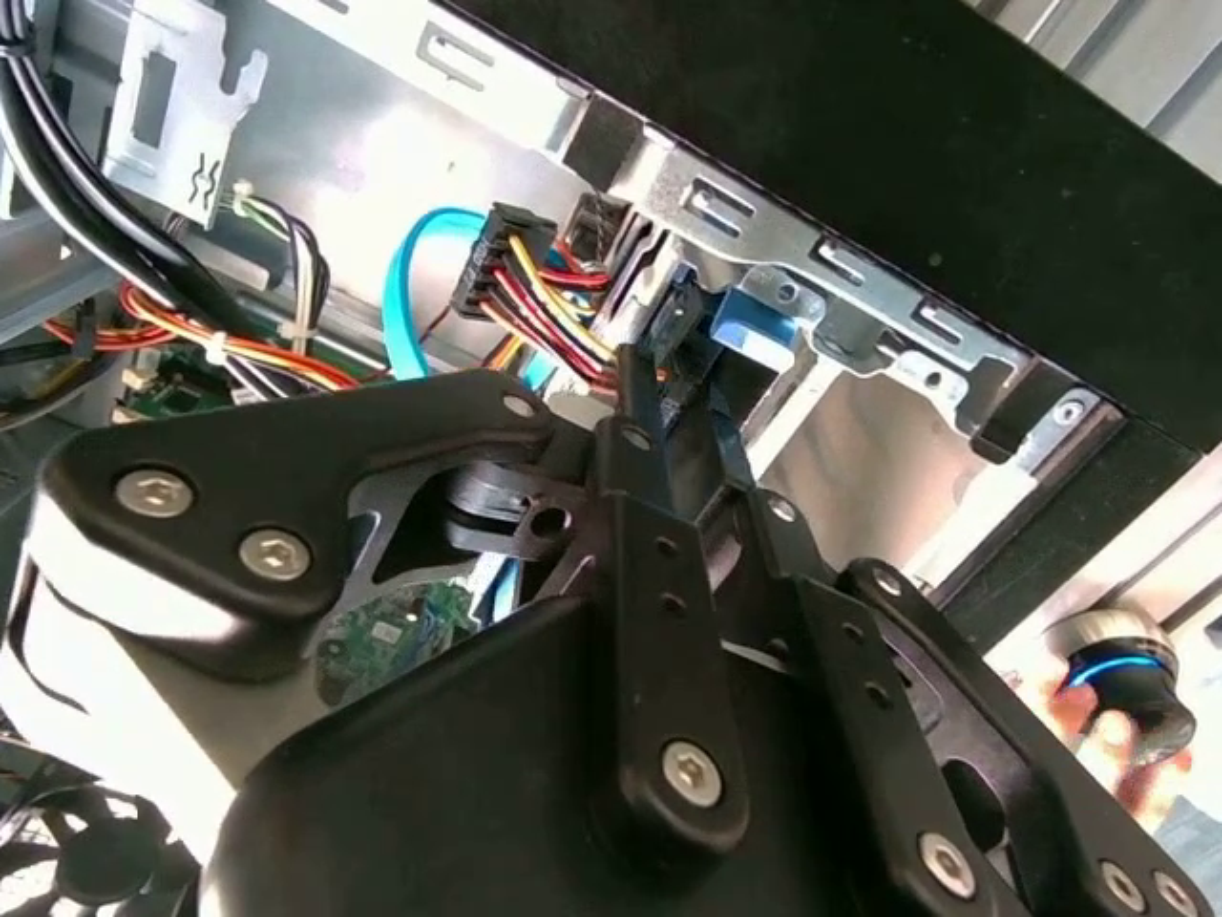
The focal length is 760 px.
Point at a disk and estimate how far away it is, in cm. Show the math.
Pixel: (751, 321)
Opposite edges: (718, 311), (793, 348)
Apparent size = sqrt((793 - 718)**2 + (348 - 311)**2) = 84 px
True size ~ 1.6 cm
Distance = focal length * true size / apparent size = 760 * 1.6 / 84 = 14.5 cm
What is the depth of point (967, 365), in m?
0.14
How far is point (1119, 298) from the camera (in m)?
0.12
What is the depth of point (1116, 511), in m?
0.14
